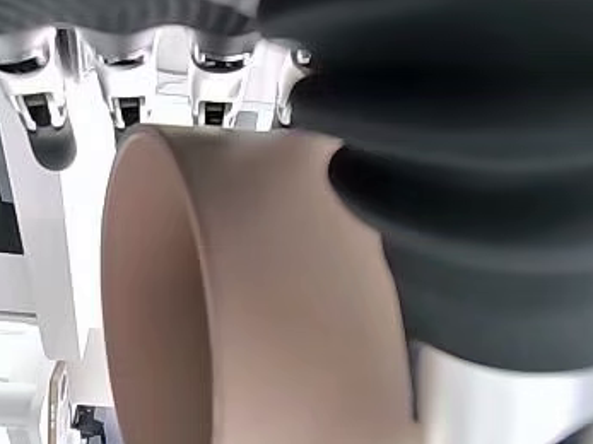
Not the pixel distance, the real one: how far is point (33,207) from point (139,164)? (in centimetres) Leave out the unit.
32
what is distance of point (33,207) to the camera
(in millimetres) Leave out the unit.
409
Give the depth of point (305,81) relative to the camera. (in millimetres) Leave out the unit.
75
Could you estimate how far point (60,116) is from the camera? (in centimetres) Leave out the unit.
15
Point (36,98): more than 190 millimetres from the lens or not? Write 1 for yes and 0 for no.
0
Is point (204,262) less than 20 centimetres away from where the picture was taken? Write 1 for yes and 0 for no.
1
